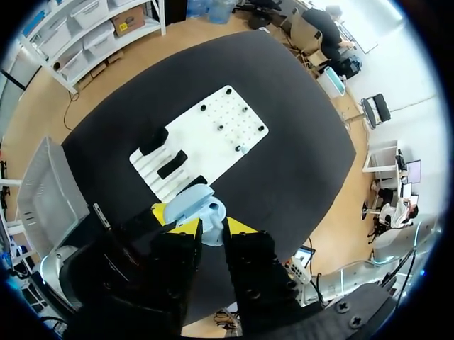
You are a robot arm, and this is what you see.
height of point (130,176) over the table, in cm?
0.0
